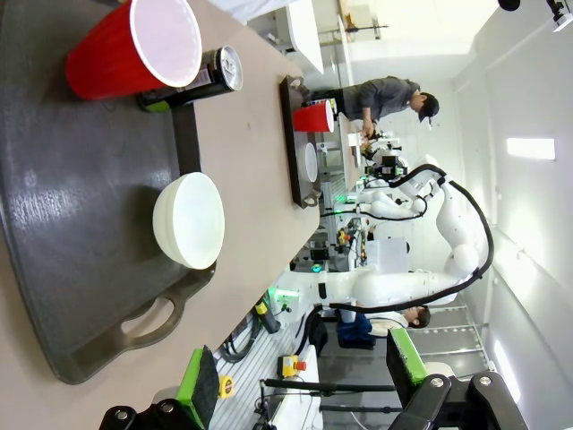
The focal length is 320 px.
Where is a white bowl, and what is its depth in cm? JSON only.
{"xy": [190, 221], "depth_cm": 37.0}
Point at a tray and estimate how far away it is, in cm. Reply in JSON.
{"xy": [72, 233], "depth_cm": 26.3}
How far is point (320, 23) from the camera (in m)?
3.726
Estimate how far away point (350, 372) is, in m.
3.924
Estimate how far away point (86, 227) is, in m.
0.279
